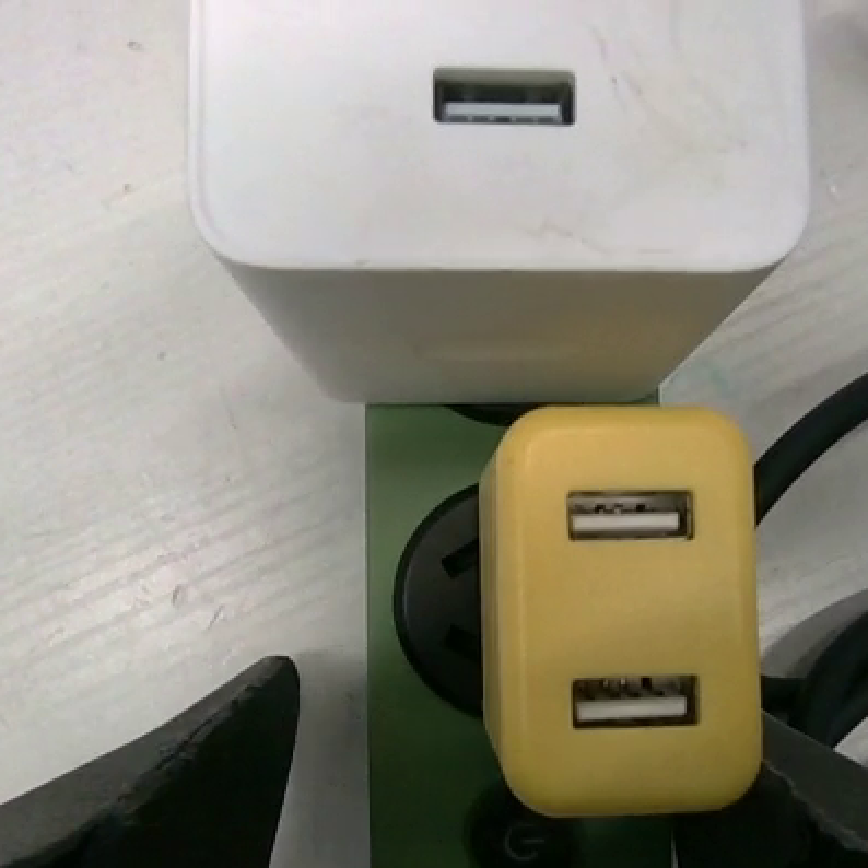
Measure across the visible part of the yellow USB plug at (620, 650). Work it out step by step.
Physical size ≈ 3.9 cm
Edges: (612, 407), (626, 814)
Size in the image = sqrt((626 - 612)^2 + (814 - 407)^2) = 407 px
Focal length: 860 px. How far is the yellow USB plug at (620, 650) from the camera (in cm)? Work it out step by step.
Depth = focal length * physical size / size in the image = 860 * 3.9 / 407 = 8.2 cm
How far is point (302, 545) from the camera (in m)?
0.154
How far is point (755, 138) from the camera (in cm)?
7.4
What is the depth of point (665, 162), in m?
0.074
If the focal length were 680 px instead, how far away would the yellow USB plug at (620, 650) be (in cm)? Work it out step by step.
Depth = focal length * physical size / size in the image = 680 * 3.9 / 407 = 6.5 cm
